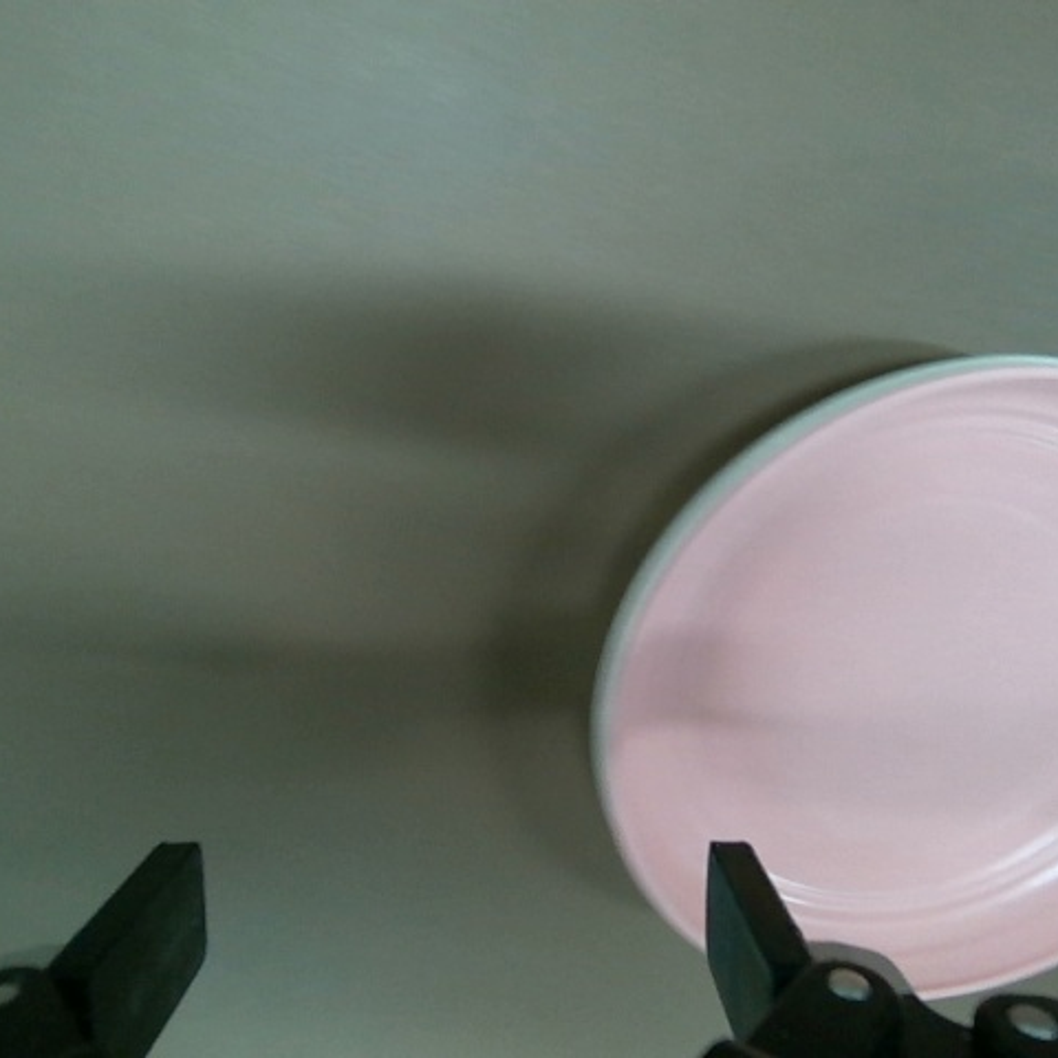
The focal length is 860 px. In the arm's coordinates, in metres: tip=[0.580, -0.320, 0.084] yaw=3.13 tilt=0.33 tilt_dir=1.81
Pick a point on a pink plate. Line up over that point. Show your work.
Pink plate: at (909, 655)
Going straight down, the gripper lands at: (449, 632)
Error right in the picture ≈ 0.136 m
Error up in the picture ≈ -0.011 m
Picture right, in the arm's axes = (cos(yaw), sin(yaw)) = (cos(3.13), sin(3.13)) = (-1.000, 0.012)
Picture up, in the arm's axes = (-sin(yaw), cos(yaw)) = (-0.012, -1.000)
Move = error right × picture right + error up × picture up = 0.136 × (-1.000, 0.012) + (-0.011) × (-0.012, -1.000) = (-0.136, 0.013) m
Goal = tip + move = (0.580, -0.320) + (-0.136, 0.013) = (0.444, -0.307) m
Distance to move = √((-0.136)² + 0.013²) = 0.137 m
Lined up before moving (within 0.02 m)? 0.137 ≥ 0.02, so no
